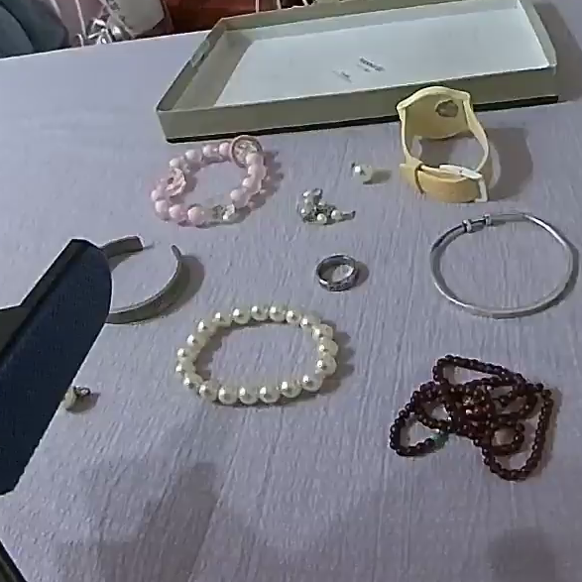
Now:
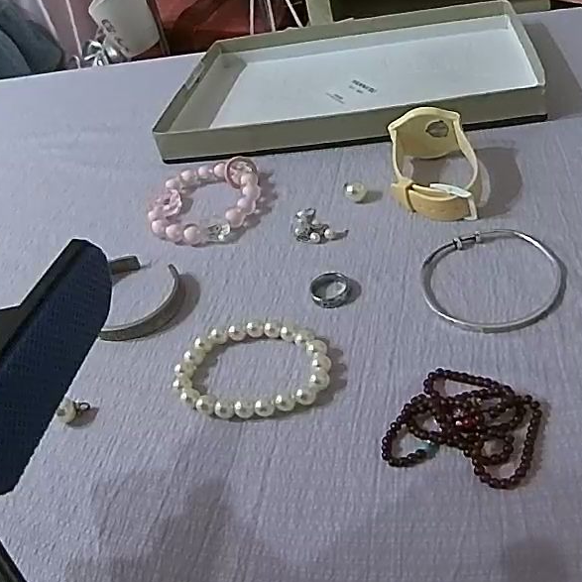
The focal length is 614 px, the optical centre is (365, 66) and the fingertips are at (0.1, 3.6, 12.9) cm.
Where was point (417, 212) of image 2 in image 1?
[426, 194]
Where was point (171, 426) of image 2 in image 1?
[173, 412]
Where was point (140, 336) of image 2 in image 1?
[143, 319]
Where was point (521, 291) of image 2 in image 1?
[531, 276]
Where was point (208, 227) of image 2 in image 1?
[212, 207]
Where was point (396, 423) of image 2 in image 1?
[404, 411]
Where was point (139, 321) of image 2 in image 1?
[142, 304]
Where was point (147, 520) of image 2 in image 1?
[148, 508]
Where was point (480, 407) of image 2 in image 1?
[490, 395]
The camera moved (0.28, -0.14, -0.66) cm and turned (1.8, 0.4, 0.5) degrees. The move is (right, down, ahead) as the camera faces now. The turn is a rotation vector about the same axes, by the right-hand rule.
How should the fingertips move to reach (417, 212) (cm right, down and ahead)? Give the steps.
In image 1: (426, 194)
Lens distortion: small
Without the rotation = (426, 194) rotated by (-1.8, -0.4, -0.5) degrees = (423, 214)
Parallax in x = 423 - 417 = 6 px, too small to triangulate
Depth ≈ 35.4 cm
Right of the camera ≈ 3.1 cm
Down from the camera ≈ 8.6 cm
From the fingertips = (right, down, depth) - fingertips = (3.1, 8.6, 35.4) - (0.1, 3.6, 12.9) = (3.0, 5.0, 22.5) cm
Would the fingertips close on that exact spot? no
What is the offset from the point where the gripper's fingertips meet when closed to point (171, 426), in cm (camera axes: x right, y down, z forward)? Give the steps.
In image 1: (173, 412)
Lens distortion: too large to triangulate
Depth ≈ 23.4 cm
Right of the camera ≈ -8.9 cm
Down from the camera ≈ 16.4 cm
From the fingertips = (right, down, depth) - fingertips = (-8.9, 16.4, 23.4) - (0.1, 3.6, 12.9) = (-9.0, 12.8, 10.5) cm
Would the fingertips close on that exact spot? no
